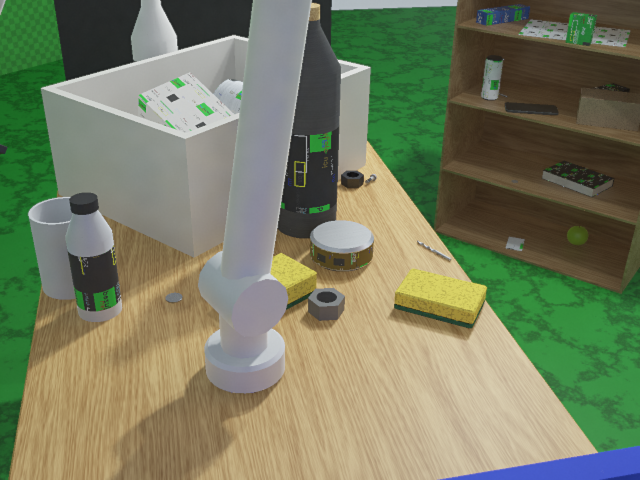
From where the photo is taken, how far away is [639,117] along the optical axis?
7.132ft

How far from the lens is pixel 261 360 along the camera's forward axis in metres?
0.768

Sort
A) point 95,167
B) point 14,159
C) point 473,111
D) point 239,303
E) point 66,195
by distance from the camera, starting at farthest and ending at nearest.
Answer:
point 14,159, point 473,111, point 66,195, point 95,167, point 239,303

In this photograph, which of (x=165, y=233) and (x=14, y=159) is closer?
(x=165, y=233)

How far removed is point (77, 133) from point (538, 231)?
6.332 ft

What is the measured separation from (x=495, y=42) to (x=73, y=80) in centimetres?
179.1

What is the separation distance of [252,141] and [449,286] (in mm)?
354

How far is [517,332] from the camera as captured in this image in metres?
2.137

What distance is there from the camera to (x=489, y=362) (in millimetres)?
828

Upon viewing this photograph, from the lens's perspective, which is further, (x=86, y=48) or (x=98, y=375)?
(x=86, y=48)

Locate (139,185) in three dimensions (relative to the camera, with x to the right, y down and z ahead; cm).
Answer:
(-24.5, -7.4, 102.6)

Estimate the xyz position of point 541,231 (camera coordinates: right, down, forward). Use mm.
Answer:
(776, -30, 2647)

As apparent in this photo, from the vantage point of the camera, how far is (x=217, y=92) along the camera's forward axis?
3.961 feet

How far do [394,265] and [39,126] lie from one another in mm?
2875

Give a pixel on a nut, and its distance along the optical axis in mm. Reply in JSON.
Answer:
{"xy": [352, 179], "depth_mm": 1199}

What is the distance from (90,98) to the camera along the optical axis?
114.4cm

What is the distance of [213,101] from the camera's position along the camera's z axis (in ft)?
3.654

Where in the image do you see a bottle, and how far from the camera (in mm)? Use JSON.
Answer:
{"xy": [92, 260], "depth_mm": 841}

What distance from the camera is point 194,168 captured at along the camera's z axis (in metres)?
0.957
